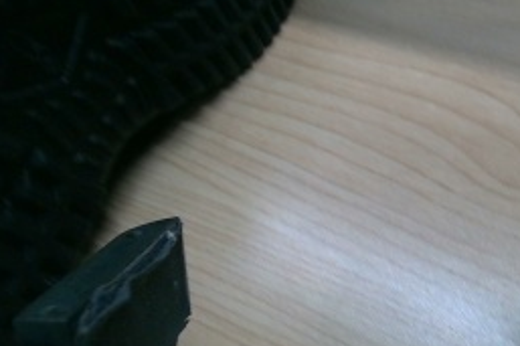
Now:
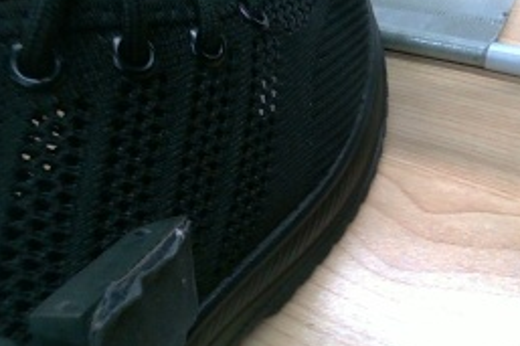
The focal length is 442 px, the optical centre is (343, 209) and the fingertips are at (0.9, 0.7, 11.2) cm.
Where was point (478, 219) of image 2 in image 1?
out of view
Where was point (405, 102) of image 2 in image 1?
[517, 29]
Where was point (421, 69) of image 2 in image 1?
out of view
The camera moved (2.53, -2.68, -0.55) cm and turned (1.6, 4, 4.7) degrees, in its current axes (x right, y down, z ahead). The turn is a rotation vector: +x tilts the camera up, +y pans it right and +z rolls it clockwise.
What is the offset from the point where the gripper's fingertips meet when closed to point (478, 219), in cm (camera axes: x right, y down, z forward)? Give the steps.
In image 1: out of view, so can't triangulate
Depth by eye ~ 15.4 cm
Right of the camera = (x - centre x) * depth / focal length = (478 - 343) * 15.4 / 442 = 4.7 cm
Down from the camera = (y - centre y) * depth / focal length = (219 - 209) * 15.4 / 442 = 0.3 cm
From the fingertips = (right, down, depth) - fingertips = (4.7, 0.3, 15.4) - (0.9, 0.7, 11.2) = (3.8, -0.4, 4.2) cm
Between the fingers? no
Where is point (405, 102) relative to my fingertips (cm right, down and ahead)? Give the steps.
In image 1: (517, 29)
Lens distortion: small
Without the rotation = (517, 29) rotated by (-1.6, -4, -4.7) degrees = (466, 35)
Parallax in y = 35 - 102 = -67 px
Pixels from centre = 35 - 209 = -174 px
Depth = (focal length * move down - pixels from centre * move ahead) / parallax = (442 * (-2.68) - (-174) * (-0.55)) / (-67) = (-1184.56 - 95.7) / (-67) = -1280.26 / (-67) = 19.1 cm
Right of the camera = (x - centre x) * depth / focal length = (405 - 343) * 19.1 / 442 = 2.7 cm
Down from the camera = (y - centre y) * depth / focal length = (102 - 209) * 19.1 / 442 = -4.6 cm
From the fingertips = (right, down, depth) - fingertips = (2.7, -4.6, 19.1) - (0.9, 0.7, 11.2) = (1.8, -5.3, 7.9) cm
Between the fingers? no
